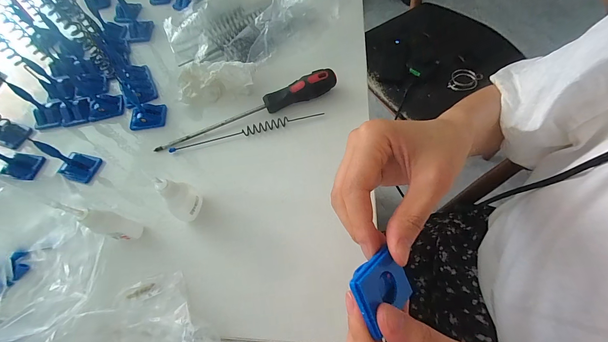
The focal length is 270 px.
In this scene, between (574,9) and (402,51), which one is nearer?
(402,51)

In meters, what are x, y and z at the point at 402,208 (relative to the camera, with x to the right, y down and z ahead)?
(0.062, 0.023, 0.171)

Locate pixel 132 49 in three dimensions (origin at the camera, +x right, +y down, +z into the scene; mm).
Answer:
(-269, -192, 432)

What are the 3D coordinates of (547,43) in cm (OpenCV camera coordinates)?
(102.4, -53.5, 115.6)

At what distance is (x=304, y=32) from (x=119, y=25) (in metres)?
0.31

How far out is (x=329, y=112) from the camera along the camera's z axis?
1.145 feet

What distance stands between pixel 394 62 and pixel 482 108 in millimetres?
602

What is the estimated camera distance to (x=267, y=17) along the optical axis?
36.2cm

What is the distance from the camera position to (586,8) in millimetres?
1185

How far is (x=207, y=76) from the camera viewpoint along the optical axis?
0.35 meters

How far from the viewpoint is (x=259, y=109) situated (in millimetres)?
348

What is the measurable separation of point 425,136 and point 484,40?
0.82 meters

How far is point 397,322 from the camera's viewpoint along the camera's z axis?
0.462 ft

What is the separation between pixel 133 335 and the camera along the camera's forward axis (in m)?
0.24

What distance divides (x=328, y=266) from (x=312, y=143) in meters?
0.15

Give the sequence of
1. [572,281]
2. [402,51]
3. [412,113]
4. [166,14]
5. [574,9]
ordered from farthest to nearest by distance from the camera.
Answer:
[574,9], [402,51], [412,113], [166,14], [572,281]

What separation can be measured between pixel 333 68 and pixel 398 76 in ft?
1.57

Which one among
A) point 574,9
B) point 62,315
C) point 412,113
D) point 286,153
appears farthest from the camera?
point 574,9

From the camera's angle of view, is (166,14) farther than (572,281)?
Yes

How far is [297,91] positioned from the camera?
33.9 centimetres

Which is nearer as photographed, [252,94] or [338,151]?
[338,151]

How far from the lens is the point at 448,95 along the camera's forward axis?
2.474 ft

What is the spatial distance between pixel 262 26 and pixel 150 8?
24.2 cm
